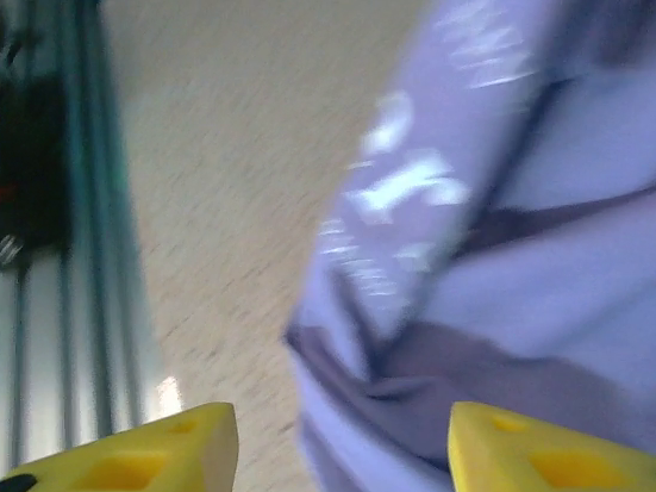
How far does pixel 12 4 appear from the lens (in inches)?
20.31

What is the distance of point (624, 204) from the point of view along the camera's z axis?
0.559 ft

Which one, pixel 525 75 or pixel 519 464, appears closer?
pixel 519 464

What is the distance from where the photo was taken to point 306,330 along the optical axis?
9.06 inches

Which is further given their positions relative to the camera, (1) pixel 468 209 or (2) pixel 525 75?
(1) pixel 468 209

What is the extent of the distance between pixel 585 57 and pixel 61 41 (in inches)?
19.36

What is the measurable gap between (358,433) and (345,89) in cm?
27.7

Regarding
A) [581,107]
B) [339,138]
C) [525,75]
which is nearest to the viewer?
[525,75]

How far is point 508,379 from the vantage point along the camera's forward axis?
21.1 cm

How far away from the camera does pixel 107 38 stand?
46.2 cm

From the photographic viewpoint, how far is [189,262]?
30.9cm

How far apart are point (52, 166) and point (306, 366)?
27.5 cm

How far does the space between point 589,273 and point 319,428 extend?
0.137m

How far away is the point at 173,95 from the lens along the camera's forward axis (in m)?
0.403

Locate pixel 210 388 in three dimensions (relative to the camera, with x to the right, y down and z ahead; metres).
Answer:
(-0.067, 0.081, 0.263)

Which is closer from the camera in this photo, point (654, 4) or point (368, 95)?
point (654, 4)

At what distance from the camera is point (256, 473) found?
9.30 inches

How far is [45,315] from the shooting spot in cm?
30.0

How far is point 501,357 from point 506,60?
13.4cm

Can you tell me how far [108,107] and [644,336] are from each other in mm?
416

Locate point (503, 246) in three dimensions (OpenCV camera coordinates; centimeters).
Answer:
(7.5, 0.0, 19.8)

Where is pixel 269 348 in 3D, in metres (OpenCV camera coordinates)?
(-0.034, 0.060, 0.271)

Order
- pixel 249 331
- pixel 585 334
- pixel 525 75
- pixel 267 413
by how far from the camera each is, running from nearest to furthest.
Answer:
pixel 525 75 < pixel 585 334 < pixel 267 413 < pixel 249 331
